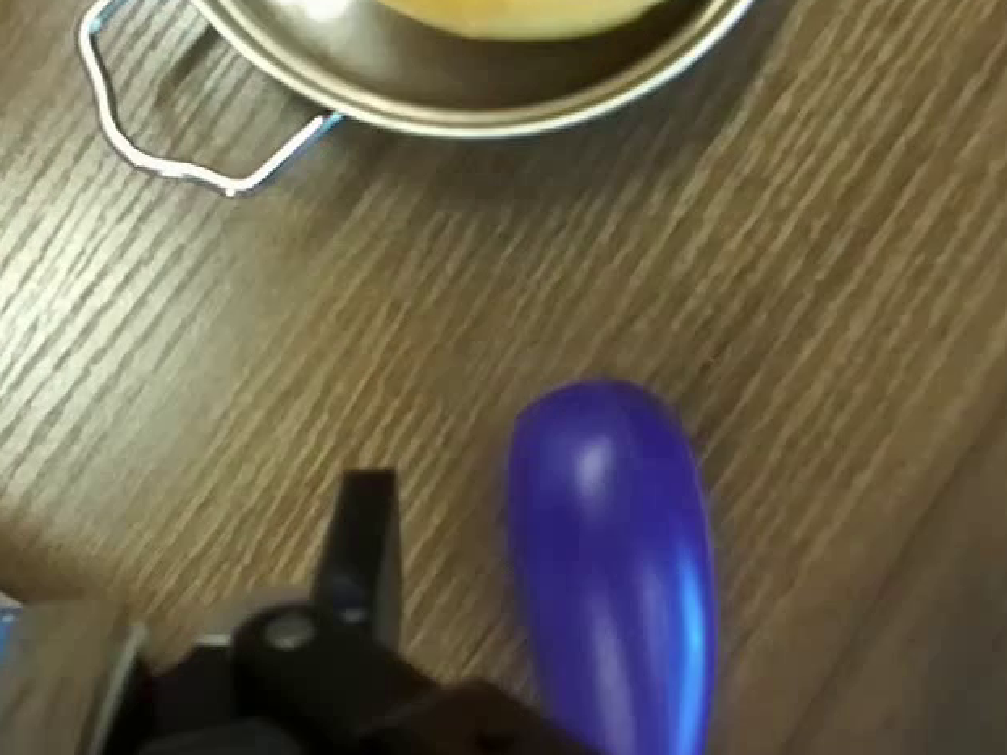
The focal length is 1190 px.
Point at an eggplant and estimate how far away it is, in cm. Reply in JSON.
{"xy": [611, 574], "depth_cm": 19.0}
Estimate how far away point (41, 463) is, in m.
0.207
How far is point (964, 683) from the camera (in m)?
0.213
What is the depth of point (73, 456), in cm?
20.7
